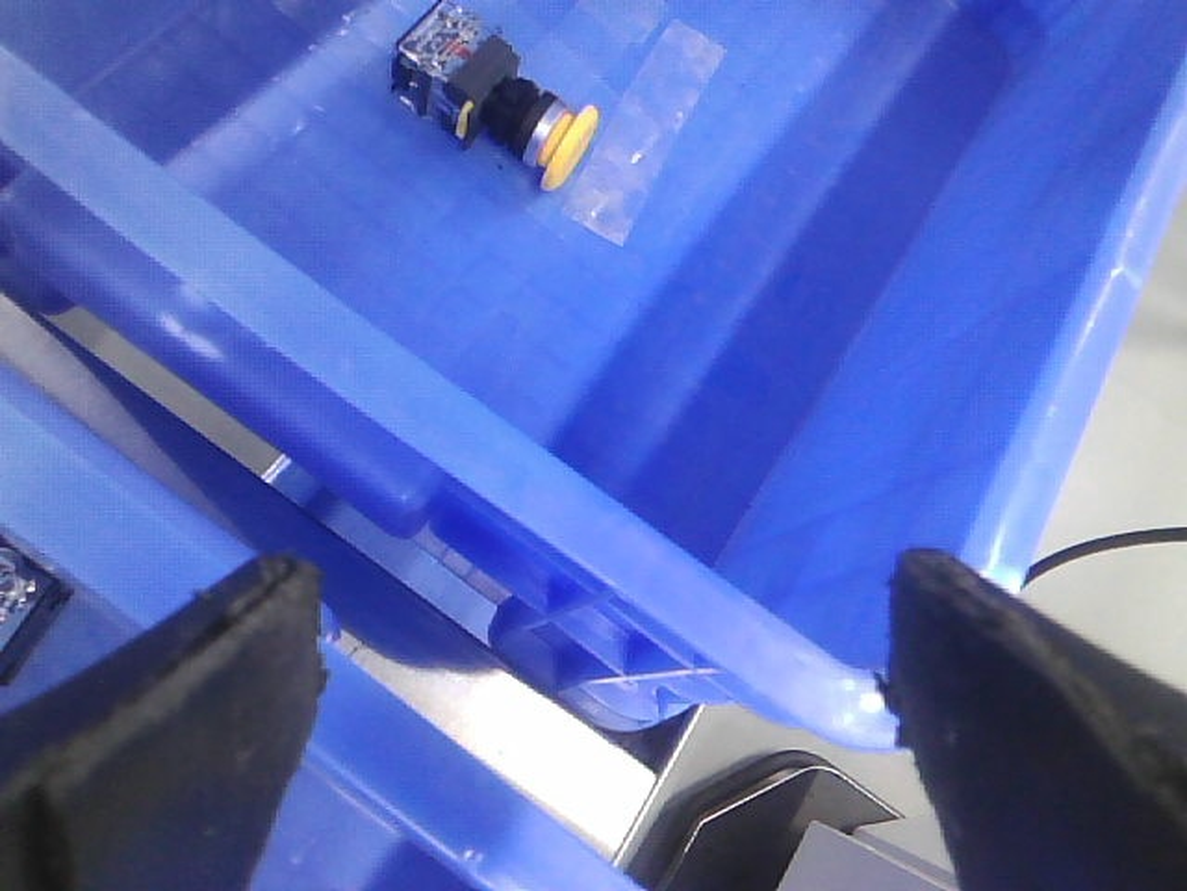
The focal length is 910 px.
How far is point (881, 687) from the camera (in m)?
0.178
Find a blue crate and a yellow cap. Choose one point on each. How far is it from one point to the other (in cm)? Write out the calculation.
Blue crate: pixel (681, 435), depth: about 36.8 cm
Yellow cap: pixel (566, 147), depth: about 36.8 cm
Difference across the image: about 12.5 cm
Depth difference = 36.8 - 36.8 = 0.0 cm
Distance = sqrt(difference across the image^2 + depth difference^2) = sqrt(12.5^2 + 0.0^2) = 12.5 cm
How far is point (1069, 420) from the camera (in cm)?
21.7
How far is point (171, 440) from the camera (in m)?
0.313
